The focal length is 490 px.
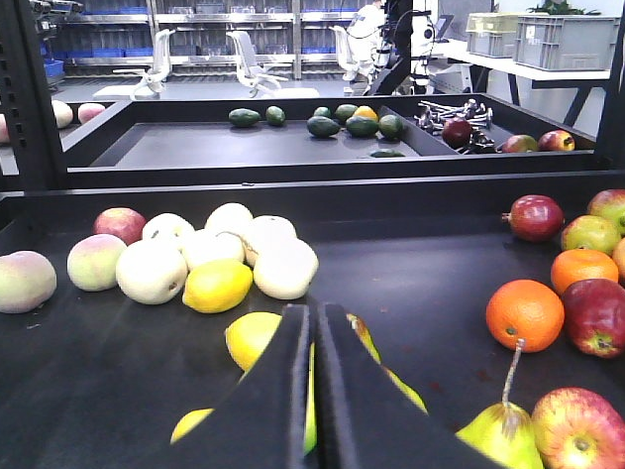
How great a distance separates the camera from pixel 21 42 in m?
0.770

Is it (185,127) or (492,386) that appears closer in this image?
(492,386)

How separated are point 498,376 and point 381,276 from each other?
22.6 cm

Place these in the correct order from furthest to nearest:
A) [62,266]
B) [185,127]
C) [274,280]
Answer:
[185,127] > [62,266] > [274,280]

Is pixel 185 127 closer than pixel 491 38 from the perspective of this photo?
Yes

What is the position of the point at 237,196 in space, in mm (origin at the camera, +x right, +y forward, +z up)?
(-130, 844, 65)

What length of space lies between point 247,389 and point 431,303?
59.4 centimetres

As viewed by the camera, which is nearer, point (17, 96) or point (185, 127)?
point (17, 96)

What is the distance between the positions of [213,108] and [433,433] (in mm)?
1622

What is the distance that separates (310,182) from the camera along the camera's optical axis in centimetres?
86.2

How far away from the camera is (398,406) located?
7.6 cm

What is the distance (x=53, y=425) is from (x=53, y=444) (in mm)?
23

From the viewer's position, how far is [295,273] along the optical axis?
0.623 metres

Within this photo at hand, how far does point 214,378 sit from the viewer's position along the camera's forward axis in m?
0.525

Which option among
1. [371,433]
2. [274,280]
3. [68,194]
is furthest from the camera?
[68,194]

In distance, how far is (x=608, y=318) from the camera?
528 millimetres

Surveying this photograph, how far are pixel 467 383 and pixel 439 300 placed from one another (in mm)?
154

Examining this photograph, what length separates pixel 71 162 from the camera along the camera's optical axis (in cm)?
104.7

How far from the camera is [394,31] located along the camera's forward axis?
2403 millimetres

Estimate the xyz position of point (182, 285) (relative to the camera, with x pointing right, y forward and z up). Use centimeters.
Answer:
(-17.3, 65.7, -6.7)

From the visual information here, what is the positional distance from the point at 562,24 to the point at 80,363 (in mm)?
2265

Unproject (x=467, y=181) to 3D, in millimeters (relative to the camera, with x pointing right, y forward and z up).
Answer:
(274, 874, 94)

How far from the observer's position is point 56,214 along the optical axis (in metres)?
0.838
